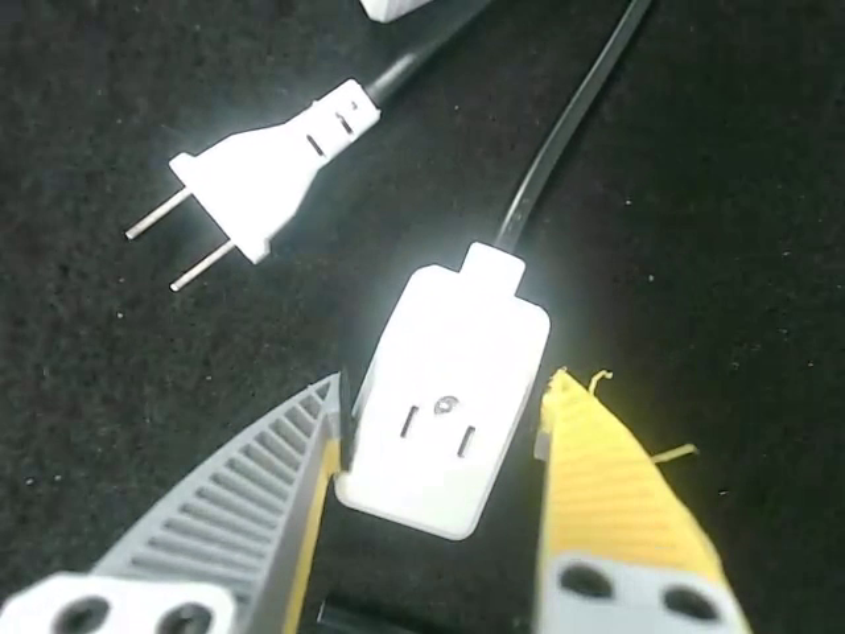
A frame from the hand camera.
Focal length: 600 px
The longest side of the white socket is approximately 2 in.
The depth of the loose plug is 5 in.
The z-distance from the camera to the white socket is 5 in.
